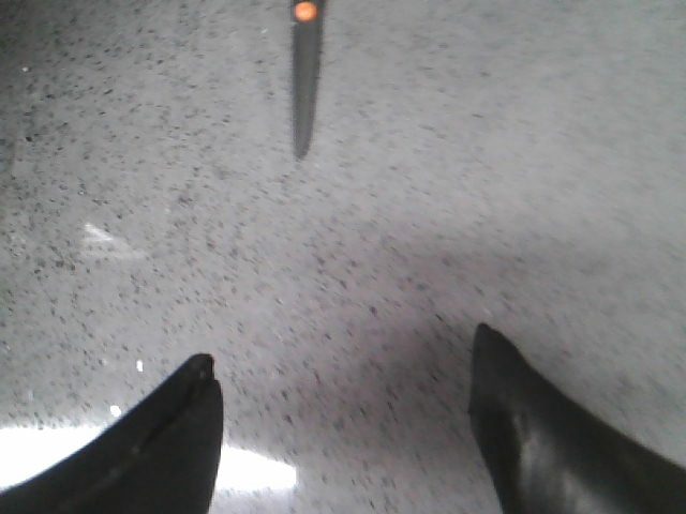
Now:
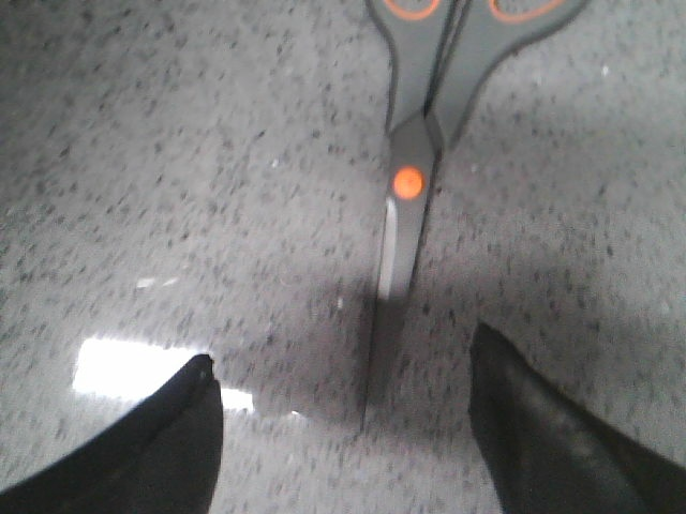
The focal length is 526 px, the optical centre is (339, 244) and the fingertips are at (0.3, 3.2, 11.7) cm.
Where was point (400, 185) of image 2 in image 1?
[298, 11]
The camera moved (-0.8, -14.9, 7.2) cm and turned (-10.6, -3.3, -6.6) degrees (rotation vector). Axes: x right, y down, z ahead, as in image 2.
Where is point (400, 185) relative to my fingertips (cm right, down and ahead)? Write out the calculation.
Same point in image 1: (298, 11)
Lens distortion: small
With the camera's turn undone = (298, 11) rotated by (10.6, 3.3, 6.6) degrees = (362, -119)
Disparity in y = -119 - 185 = -304 px
Pixels from centre = -119 - 244 = -363 px
Depth = (focal length * move down - pixels from centre * move ahead) / disparity = (526 * (-14.9) - (-363) * 7.2) / (-304) = (-7837.4 - (-2613.6)) / (-304) = -5223.8 / (-304) = 17.2 cm
Right of the camera = (x - centre x) * depth / focal length = (400 - 339) * 17.2 / 526 = 2.0 cm
Down from the camera = (y - centre y) * depth / focal length = (185 - 244) * 17.2 / 526 = -1.9 cm
From the fingertips = (right, down, depth) - fingertips = (2.0, -1.9, 17.2) - (0.3, 3.2, 11.7) = (1.7, -5.1, 5.5) cm
Between the fingers? no
